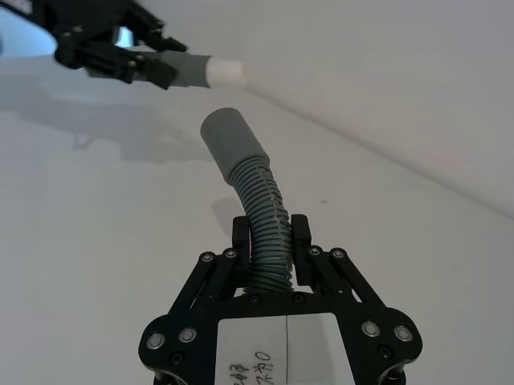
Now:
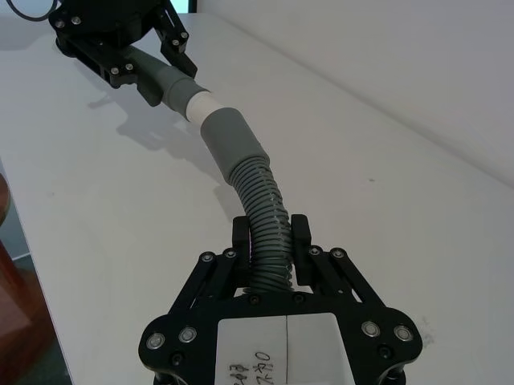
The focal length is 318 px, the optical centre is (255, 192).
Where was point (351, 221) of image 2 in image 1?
hidden
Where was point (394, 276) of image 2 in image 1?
hidden
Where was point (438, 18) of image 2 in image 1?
[352, 41]
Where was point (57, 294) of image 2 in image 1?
out of view
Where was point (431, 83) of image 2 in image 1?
[357, 101]
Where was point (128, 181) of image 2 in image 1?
[60, 243]
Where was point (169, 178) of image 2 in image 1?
[107, 232]
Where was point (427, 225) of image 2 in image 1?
[371, 242]
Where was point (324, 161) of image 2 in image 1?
hidden
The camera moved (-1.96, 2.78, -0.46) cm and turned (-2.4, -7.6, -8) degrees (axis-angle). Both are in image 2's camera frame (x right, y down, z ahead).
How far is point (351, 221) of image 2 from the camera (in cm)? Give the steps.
Match in image 1: hidden, so can't triangulate
Depth by eye ≈ 36.0 cm
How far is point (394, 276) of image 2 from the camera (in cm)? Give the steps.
Match in image 1: hidden, so can't triangulate
Depth by eye ≈ 31.0 cm
